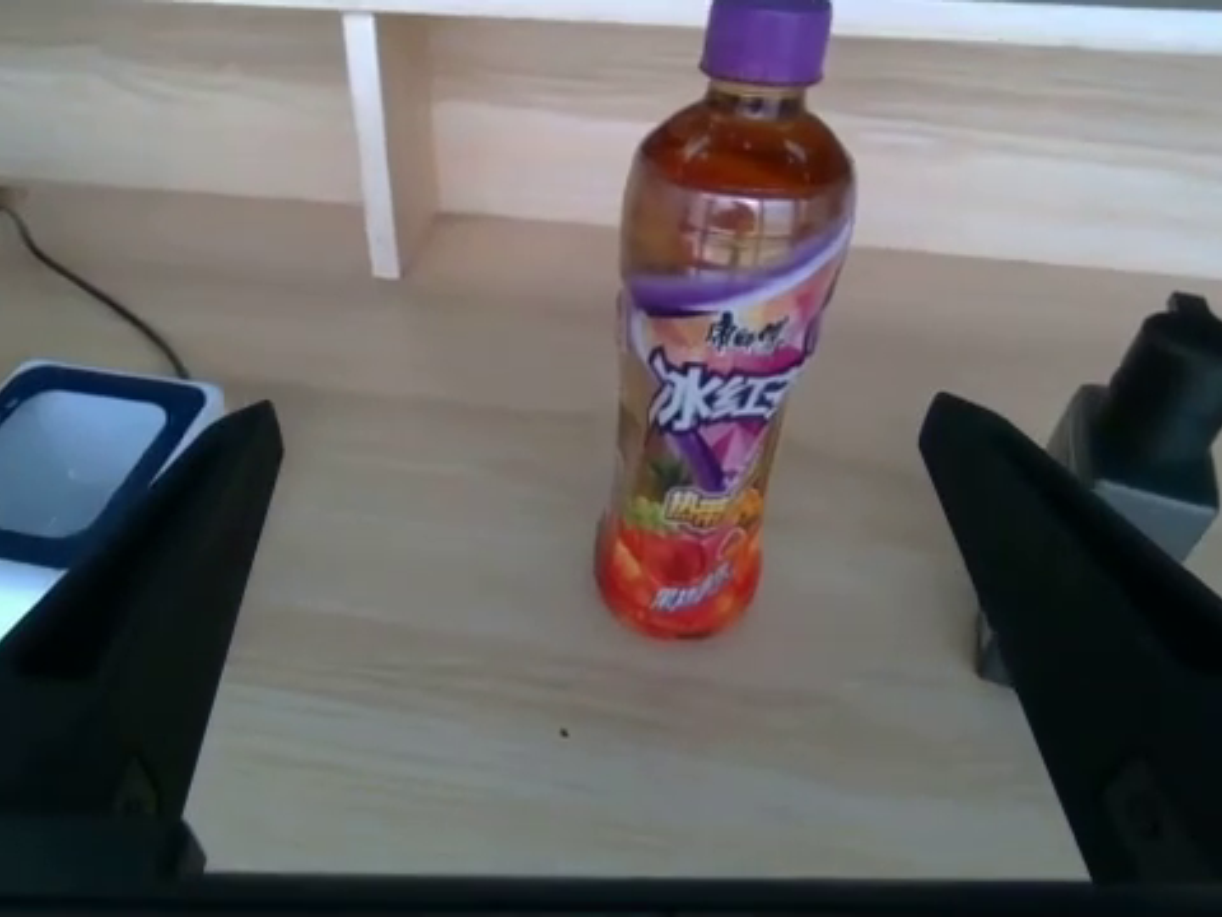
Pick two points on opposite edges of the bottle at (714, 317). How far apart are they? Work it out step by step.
True size ~ 5.5 cm
Edges: (619, 310), (822, 325)
Size in pixels = sqrt((822 - 619)**2 + (325 - 310)**2) = 204 px
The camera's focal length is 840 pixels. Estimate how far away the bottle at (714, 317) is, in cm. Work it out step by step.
Distance = focal length * true size / size in pixels = 840 * 5.5 / 204 = 22.6 cm
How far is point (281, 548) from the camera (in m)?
0.355
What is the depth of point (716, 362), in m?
0.222
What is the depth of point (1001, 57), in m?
0.478
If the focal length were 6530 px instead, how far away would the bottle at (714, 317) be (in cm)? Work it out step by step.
Distance = focal length * true size / size in pixels = 6530 * 5.5 / 204 = 176.1 cm
